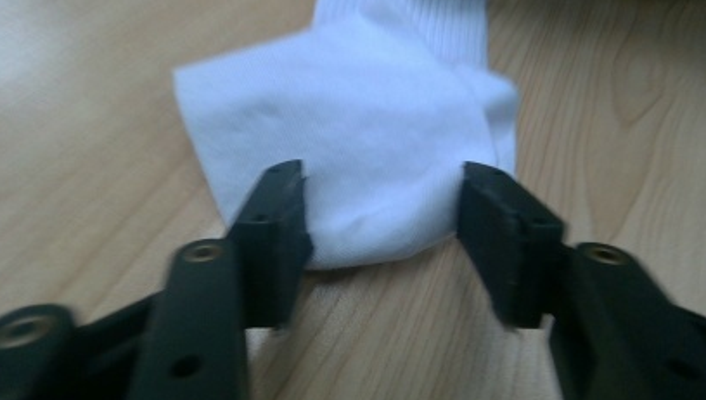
the spot at pixel (118, 326) camera range (mm): 65
the spot at pixel (521, 390) camera range (mm): 105
the spot at pixel (449, 191) camera range (mm): 99
the spot at pixel (592, 92) camera range (mm): 157
the spot at pixel (125, 296) camera range (mm): 105
the spot at pixel (532, 388) camera range (mm): 105
